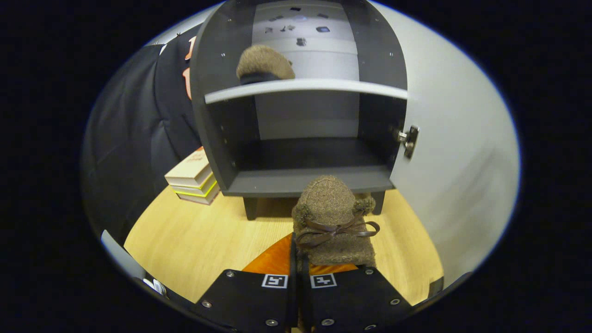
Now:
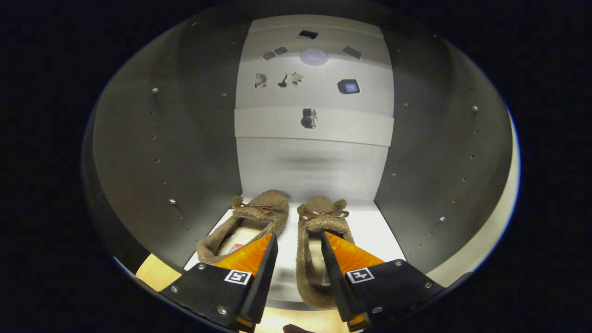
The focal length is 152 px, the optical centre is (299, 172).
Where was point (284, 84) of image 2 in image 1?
[283, 30]
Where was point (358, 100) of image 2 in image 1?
[330, 34]
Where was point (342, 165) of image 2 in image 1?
[328, 65]
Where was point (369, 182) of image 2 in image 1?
[350, 77]
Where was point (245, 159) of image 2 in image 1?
hidden
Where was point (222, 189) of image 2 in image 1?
hidden
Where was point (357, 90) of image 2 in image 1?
[328, 31]
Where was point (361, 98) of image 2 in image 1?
[332, 33]
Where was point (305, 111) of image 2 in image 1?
[298, 39]
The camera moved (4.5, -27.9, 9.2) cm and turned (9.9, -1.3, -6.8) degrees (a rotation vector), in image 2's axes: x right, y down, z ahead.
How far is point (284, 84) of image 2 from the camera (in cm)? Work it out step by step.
Match in image 1: (283, 30)
Lens distortion: too large to triangulate
Estimated depth ≈ 25.0 cm
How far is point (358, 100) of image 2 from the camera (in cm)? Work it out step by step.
Match in image 1: (330, 34)
Lens distortion: too large to triangulate
Estimated depth ≈ 25.0 cm
